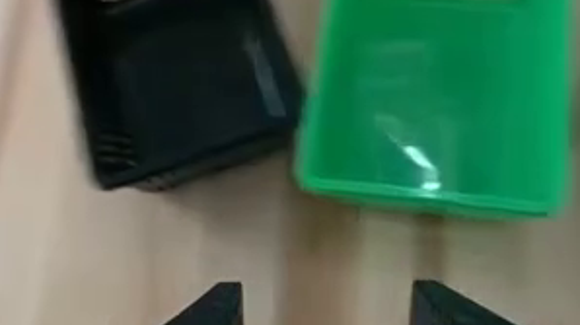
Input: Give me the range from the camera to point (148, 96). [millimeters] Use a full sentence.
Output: The estimated depth of point (148, 96) from the camera is 375 millimeters.
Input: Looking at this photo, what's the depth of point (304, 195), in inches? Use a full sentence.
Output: From the lens, point (304, 195) is about 13.4 inches away.
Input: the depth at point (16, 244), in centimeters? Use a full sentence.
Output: Point (16, 244) sits 35.1 centimeters from the camera.
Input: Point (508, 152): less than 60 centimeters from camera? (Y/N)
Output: Y
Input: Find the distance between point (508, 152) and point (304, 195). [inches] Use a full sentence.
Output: The straight-line distance between point (508, 152) and point (304, 195) is 4.3 inches.
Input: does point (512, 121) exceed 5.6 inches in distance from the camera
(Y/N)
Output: Y
